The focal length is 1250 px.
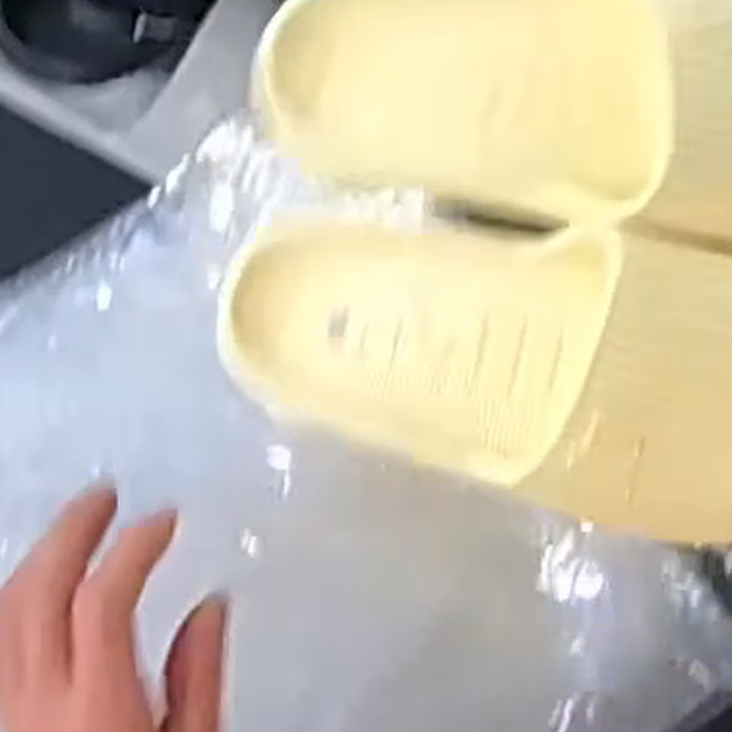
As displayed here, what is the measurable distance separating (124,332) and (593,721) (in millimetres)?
290

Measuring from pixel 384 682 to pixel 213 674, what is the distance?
18.9cm

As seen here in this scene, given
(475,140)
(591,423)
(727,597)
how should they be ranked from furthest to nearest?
(727,597) → (475,140) → (591,423)

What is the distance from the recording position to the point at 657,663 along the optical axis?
1.849ft

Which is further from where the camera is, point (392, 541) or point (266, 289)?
point (392, 541)

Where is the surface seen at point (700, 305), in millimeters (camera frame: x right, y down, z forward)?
(112, -20, 417)

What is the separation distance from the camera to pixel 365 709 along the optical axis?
57.5 cm

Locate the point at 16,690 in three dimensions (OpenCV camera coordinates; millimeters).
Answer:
(-111, 103, 399)

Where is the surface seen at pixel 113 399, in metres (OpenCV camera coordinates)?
(-0.123, 0.017, 0.615)

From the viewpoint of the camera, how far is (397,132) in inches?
18.65

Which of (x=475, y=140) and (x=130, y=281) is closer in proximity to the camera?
(x=475, y=140)

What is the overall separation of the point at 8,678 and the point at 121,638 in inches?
1.84

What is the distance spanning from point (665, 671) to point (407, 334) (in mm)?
211

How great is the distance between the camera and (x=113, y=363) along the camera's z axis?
61.9 cm

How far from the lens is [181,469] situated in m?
0.604

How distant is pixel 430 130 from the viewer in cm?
47.1

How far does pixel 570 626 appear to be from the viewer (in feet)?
1.878

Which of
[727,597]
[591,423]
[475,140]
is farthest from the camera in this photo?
[727,597]

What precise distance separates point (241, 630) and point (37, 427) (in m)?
0.140

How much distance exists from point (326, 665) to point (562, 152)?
266mm

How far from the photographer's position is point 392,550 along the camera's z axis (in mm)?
593

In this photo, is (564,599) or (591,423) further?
(564,599)

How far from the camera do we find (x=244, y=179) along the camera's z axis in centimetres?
62.4
